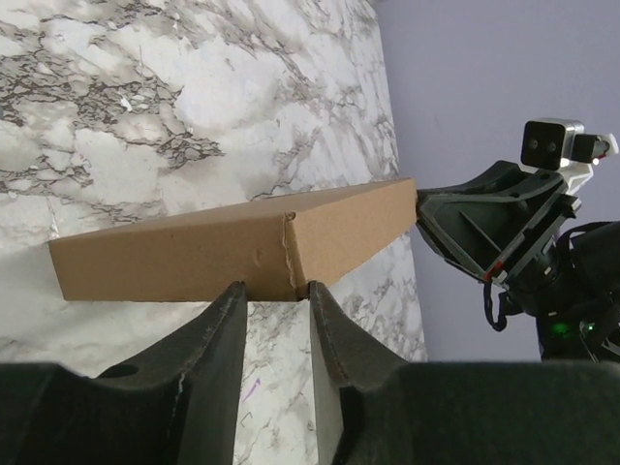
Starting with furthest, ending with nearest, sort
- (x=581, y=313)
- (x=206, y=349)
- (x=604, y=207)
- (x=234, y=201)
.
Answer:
(x=604, y=207) > (x=581, y=313) > (x=234, y=201) > (x=206, y=349)

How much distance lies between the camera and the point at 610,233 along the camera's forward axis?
0.341m

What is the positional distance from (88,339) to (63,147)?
98 millimetres

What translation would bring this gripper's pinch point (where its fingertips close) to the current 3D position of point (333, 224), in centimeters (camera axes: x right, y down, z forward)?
(2.1, -2.4, 1.3)

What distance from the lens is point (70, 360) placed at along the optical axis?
197mm

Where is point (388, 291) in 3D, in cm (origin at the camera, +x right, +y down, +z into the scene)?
(12.3, 9.2, 66.0)

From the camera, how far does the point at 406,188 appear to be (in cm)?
28.7

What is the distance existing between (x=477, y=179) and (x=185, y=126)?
243 mm

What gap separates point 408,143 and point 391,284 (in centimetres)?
31.4

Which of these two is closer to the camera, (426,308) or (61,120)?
(61,120)

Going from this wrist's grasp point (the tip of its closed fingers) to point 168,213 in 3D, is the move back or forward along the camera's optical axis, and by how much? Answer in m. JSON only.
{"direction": "forward", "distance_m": 0.119}

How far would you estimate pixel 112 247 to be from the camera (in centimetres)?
16.9

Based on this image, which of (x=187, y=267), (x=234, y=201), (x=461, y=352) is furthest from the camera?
(x=461, y=352)

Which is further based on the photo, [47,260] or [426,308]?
[426,308]

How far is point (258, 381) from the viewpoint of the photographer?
1.082 feet

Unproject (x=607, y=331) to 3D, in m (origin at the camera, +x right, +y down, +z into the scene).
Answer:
(0.256, 0.086, 0.365)

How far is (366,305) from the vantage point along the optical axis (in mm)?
564

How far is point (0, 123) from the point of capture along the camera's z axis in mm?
183

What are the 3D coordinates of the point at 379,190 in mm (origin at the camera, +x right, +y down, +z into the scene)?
(37, -23, 227)

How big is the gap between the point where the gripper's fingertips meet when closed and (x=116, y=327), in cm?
12.2

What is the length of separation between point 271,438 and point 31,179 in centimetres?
26.0

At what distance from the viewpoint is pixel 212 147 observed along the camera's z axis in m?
0.317

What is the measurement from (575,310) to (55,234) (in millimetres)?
399

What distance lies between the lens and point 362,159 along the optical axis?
2.065ft

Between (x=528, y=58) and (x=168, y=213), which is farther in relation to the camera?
(x=528, y=58)

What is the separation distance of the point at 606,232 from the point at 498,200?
100 mm

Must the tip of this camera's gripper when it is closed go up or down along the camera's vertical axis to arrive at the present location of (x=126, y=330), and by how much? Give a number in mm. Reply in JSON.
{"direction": "down", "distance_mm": 34}
